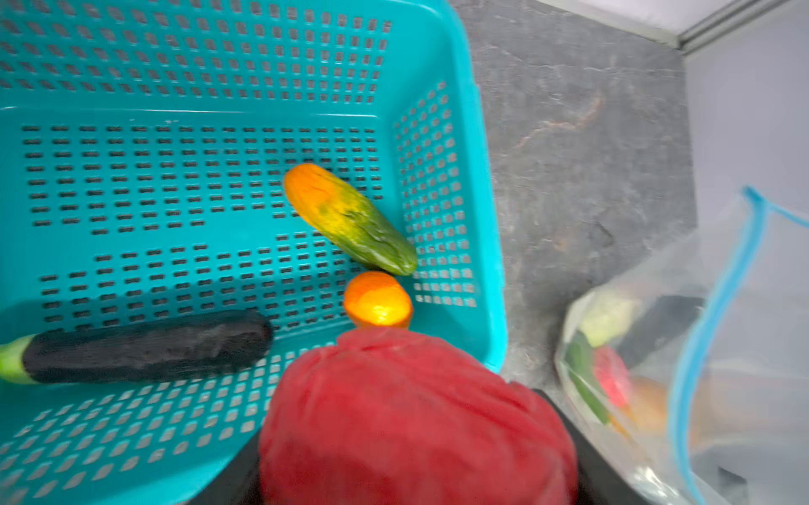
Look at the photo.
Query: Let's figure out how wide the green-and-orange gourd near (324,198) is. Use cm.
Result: 4.4 centimeters
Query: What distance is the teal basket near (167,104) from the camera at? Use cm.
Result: 22.2 centimeters
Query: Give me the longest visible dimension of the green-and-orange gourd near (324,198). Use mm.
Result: 127 millimeters
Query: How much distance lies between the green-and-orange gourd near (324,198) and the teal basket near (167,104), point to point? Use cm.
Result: 14.2 centimeters
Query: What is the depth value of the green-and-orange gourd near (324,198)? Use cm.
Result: 22.3 centimeters
